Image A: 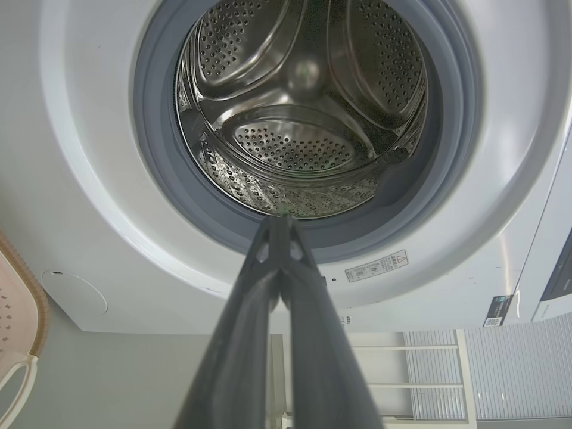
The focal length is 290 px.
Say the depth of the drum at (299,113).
68 cm.

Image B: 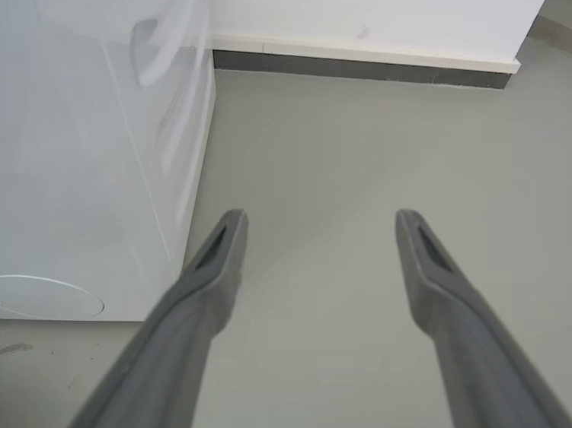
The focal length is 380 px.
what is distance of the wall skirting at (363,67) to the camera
84 cm.

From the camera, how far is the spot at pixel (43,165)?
25 cm.

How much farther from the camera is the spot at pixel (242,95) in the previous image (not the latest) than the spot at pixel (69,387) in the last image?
24 cm.

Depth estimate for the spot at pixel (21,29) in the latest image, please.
18 cm.

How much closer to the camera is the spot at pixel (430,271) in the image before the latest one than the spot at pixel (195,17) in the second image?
17 cm.

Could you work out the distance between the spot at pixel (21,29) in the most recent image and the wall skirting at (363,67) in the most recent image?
77 cm.

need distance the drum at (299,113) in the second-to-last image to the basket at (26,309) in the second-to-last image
60 cm.

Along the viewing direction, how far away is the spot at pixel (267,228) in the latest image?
59 cm.

